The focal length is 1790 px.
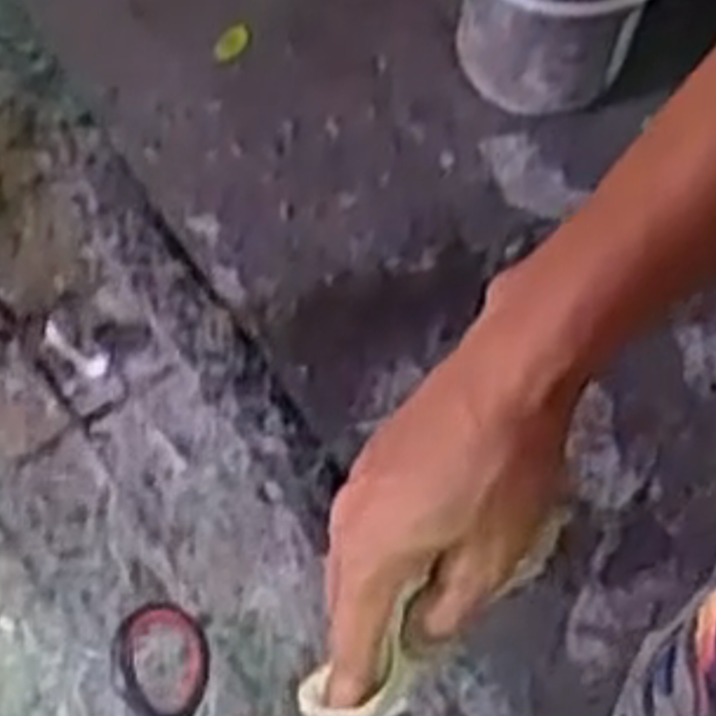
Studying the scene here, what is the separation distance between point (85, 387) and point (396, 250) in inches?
37.80

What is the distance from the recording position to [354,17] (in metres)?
1.86

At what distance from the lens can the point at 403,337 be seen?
1.67m

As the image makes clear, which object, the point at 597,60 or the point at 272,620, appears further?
the point at 597,60

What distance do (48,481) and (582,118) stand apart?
109.8cm

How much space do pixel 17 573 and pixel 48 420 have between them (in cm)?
7.0

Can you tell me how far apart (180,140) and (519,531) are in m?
1.18

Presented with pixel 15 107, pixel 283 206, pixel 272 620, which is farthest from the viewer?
pixel 283 206

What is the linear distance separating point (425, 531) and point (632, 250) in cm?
11.5

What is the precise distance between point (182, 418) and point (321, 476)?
6.6 cm

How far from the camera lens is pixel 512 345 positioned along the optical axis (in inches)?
23.52

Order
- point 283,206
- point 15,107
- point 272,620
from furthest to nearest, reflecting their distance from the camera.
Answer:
1. point 283,206
2. point 15,107
3. point 272,620

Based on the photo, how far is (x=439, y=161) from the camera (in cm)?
176.5

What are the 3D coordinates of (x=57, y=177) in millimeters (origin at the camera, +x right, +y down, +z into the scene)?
(-136, -82, 813)

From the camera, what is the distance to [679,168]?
1.908ft

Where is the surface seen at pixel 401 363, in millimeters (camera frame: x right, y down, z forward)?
(40, 6, 1647)

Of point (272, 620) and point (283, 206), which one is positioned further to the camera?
point (283, 206)

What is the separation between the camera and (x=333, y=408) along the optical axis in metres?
1.62

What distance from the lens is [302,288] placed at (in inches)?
66.23

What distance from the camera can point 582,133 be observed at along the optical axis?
1.77m

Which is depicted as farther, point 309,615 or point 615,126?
point 615,126

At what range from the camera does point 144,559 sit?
2.469 feet

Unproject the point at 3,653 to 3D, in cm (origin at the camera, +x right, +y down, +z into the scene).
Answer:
(-14.8, 12.3, 73.2)
